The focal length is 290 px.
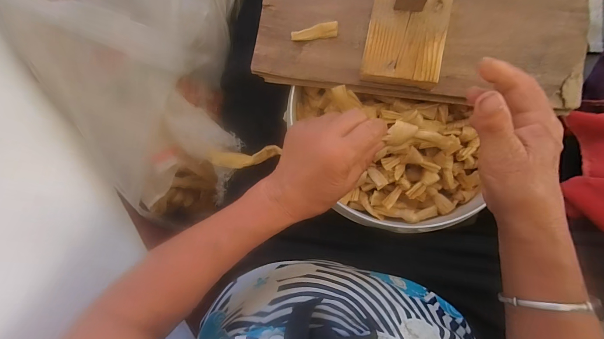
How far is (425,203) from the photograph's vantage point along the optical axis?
1.299ft

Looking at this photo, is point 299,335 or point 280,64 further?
point 280,64

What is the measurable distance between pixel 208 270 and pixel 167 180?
0.863ft

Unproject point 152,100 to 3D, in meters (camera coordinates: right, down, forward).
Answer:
(-0.218, -0.101, 0.422)

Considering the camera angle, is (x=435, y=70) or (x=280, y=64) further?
(x=280, y=64)

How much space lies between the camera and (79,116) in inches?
18.20

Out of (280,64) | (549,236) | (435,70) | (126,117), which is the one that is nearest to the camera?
(549,236)

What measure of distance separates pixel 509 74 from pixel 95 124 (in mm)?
546

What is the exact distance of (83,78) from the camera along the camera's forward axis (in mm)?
443

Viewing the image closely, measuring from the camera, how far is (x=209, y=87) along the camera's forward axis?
504 mm

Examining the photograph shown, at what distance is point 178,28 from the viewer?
15.02 inches

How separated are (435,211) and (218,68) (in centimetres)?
41.5

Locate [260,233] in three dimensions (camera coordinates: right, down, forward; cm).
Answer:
(-4.0, 6.1, 27.6)

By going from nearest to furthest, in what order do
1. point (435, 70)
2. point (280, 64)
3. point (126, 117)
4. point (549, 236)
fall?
point (549, 236), point (435, 70), point (280, 64), point (126, 117)

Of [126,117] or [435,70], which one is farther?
[126,117]

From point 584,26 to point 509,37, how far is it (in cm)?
7.6

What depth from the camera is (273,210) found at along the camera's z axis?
267 millimetres

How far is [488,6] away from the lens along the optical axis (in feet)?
1.152

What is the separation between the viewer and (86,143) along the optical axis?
47.1 cm

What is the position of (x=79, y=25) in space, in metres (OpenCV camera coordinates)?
(-0.319, -0.206, 0.414)

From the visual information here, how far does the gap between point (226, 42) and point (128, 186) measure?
1.003 ft

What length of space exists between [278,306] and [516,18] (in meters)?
0.423

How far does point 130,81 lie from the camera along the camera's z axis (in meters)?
0.423
